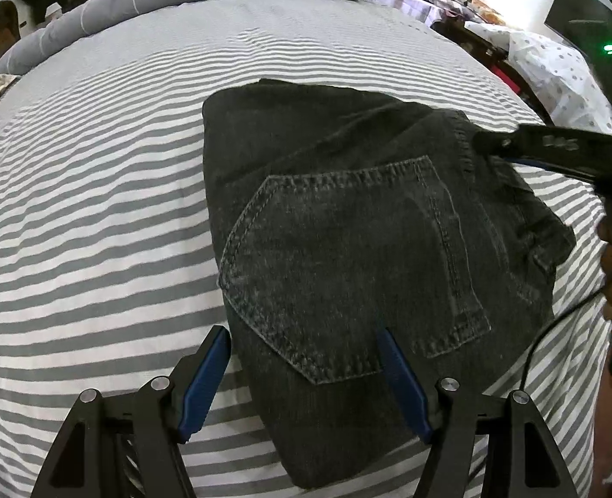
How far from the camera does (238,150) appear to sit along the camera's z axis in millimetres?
128

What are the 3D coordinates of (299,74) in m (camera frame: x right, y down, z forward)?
(-0.006, -0.191, 0.247)

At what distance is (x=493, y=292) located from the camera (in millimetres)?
128

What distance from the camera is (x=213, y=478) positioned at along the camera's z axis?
0.095m

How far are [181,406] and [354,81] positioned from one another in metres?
0.318

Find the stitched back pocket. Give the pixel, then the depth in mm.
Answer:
(345, 270), 118 mm

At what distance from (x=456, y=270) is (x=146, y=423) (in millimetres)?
149

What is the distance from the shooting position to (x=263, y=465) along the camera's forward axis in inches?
4.08

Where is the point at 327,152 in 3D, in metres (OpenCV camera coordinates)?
(0.011, -0.051, 0.135)

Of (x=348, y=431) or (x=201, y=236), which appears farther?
(x=201, y=236)

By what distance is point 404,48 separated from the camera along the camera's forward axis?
0.370 m

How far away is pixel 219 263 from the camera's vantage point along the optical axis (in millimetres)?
111

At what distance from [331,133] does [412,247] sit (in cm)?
7.6

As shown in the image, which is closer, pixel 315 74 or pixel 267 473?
pixel 267 473

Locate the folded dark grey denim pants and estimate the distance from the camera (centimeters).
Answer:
(345, 235), 12.3 centimeters

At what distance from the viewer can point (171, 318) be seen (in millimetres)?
127

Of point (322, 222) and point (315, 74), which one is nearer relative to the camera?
point (322, 222)

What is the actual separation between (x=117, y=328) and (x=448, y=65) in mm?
622

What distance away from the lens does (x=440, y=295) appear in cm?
12.2
